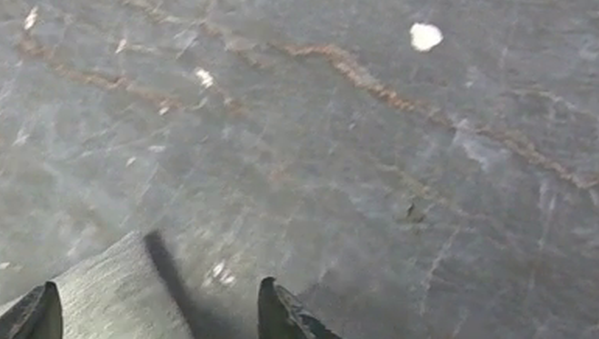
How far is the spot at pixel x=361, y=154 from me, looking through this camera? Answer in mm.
169
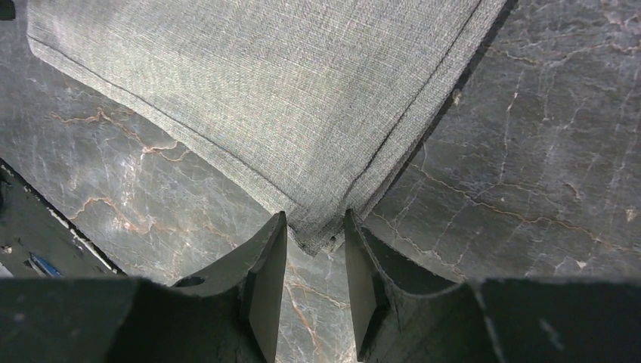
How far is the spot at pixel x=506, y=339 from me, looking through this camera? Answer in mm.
31
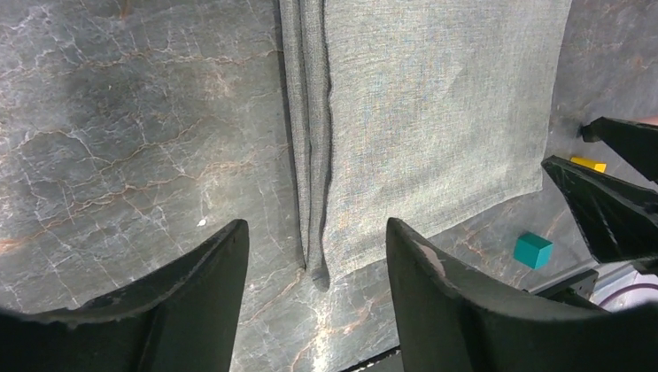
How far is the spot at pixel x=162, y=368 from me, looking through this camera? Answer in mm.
68
